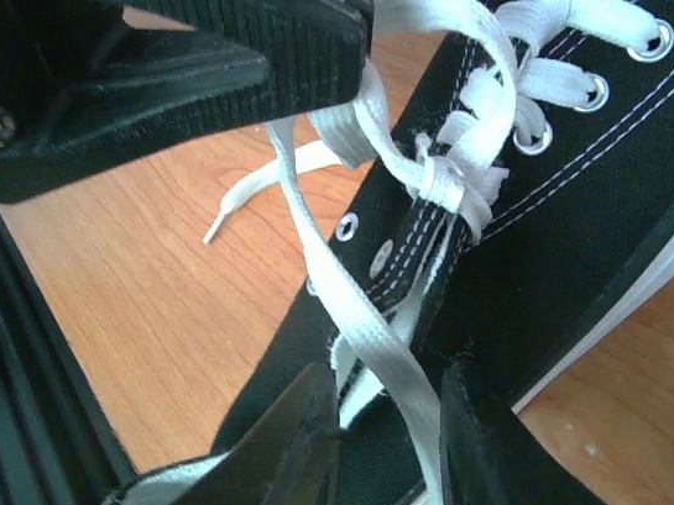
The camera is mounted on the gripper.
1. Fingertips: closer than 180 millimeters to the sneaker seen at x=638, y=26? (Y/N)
Y
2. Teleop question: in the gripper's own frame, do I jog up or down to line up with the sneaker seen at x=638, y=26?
up
